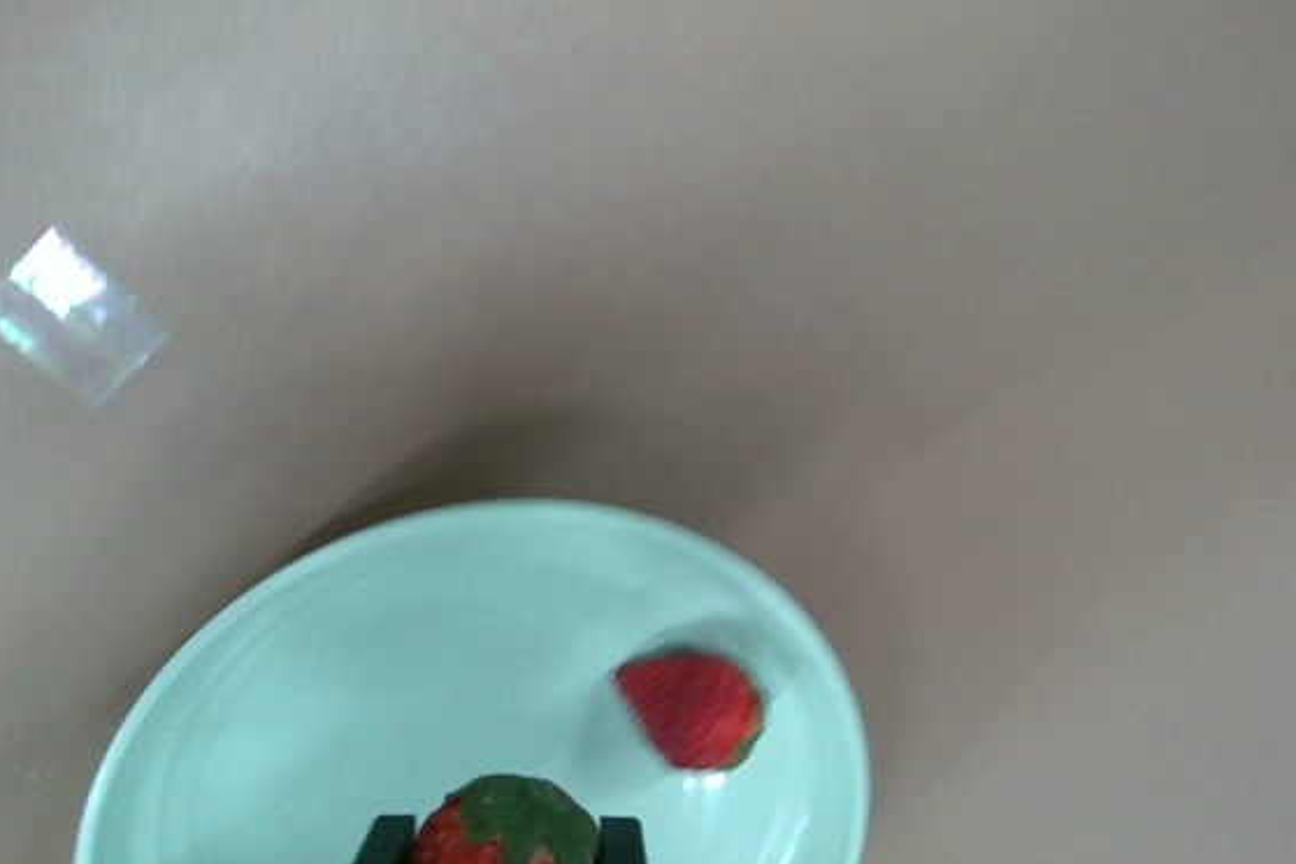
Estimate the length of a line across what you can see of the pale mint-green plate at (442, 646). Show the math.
Actual size: about 17.7 cm
Edges: (117, 736), (862, 736)
Apparent size = 862 - 117 = 745 px
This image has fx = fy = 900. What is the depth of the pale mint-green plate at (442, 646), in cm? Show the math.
Distance from the camera = focal length * actual size / apparent size = 900 * 17.7 / 745 = 21.4 cm
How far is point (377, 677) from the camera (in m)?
0.22
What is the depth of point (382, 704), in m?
0.23
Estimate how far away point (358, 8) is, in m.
0.18
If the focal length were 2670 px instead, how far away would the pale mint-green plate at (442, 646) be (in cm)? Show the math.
Distance from the camera = focal length * actual size / apparent size = 2670 * 17.7 / 745 = 63.4 cm
